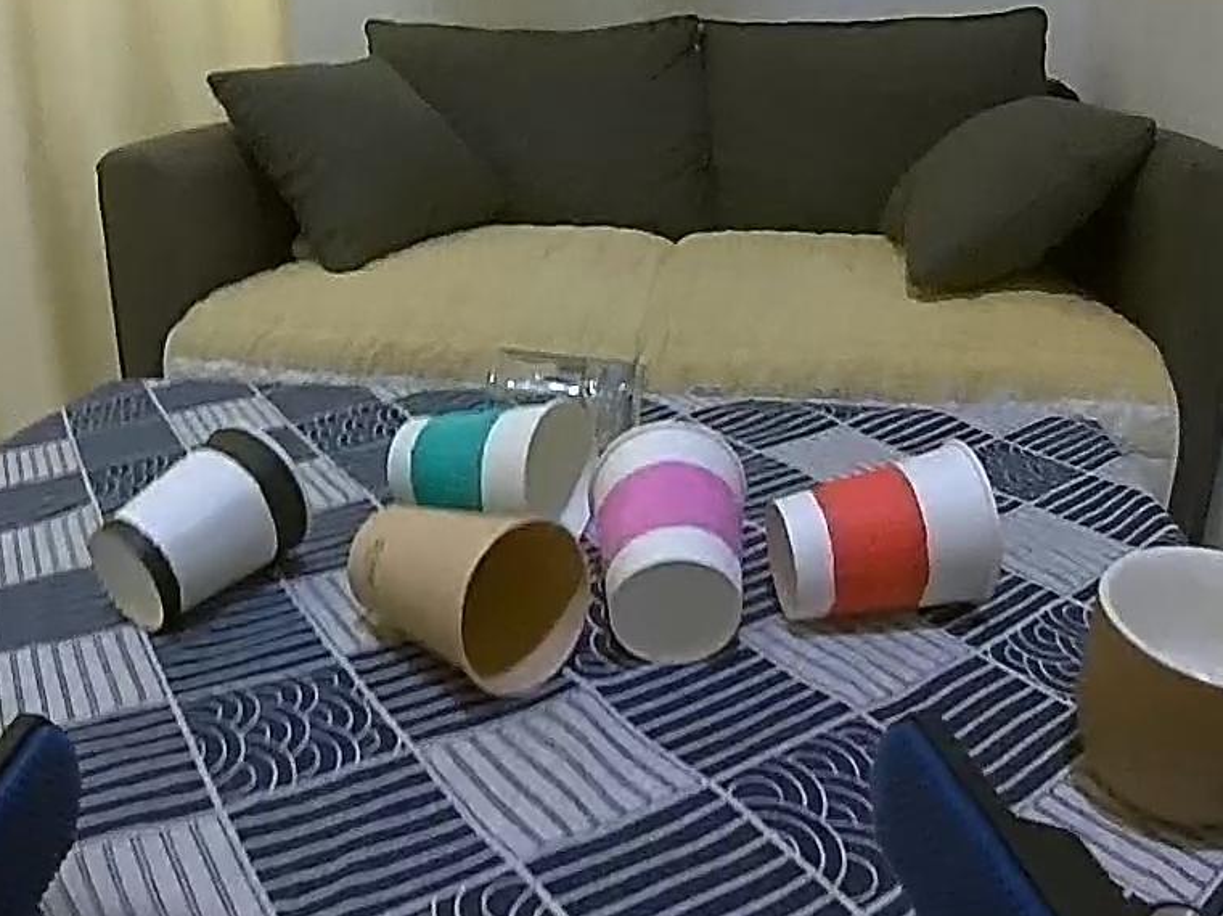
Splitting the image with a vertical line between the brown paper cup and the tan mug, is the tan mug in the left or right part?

Right.

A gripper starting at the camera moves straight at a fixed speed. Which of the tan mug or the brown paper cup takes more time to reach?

The brown paper cup.

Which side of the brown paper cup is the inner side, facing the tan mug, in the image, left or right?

Right.

